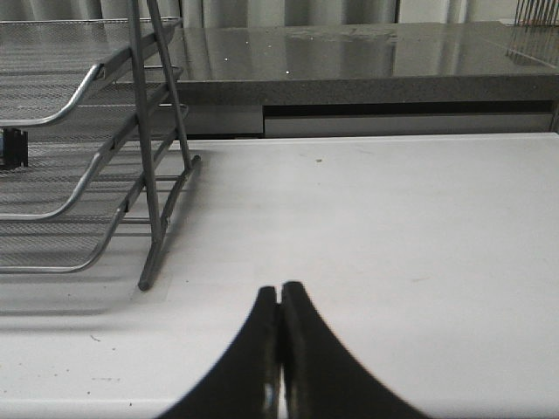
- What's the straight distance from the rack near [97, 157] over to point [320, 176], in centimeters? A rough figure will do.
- I get 31 cm.
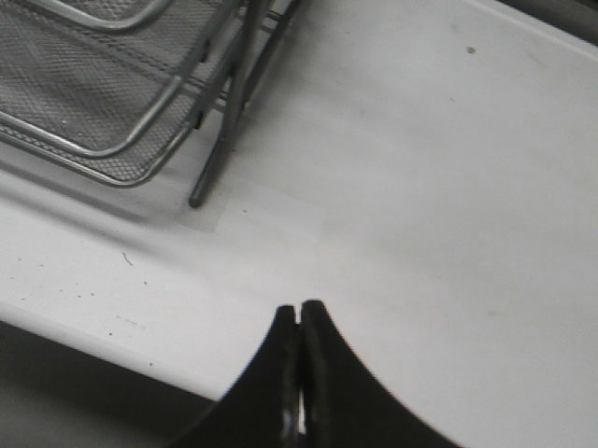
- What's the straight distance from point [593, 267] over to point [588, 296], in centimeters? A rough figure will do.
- I get 3 cm.
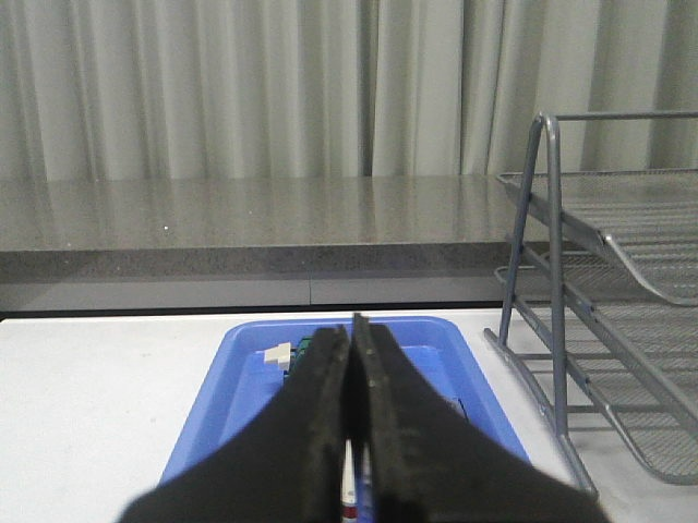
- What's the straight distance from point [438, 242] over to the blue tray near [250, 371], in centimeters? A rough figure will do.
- I get 30 cm.
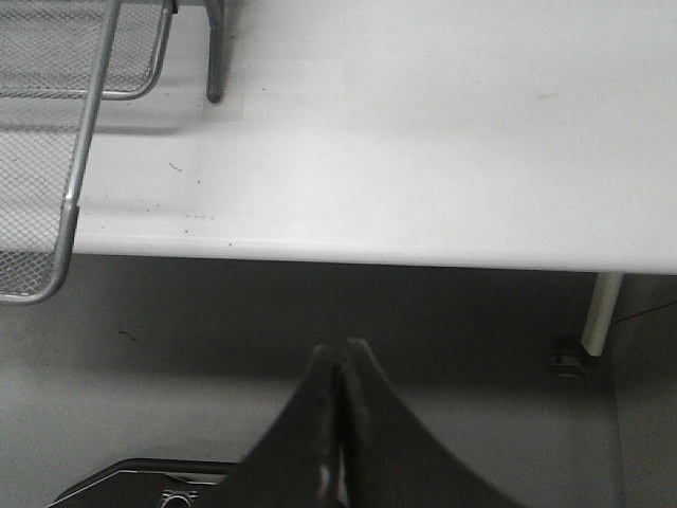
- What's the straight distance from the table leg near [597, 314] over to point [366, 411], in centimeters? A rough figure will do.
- I get 83 cm.
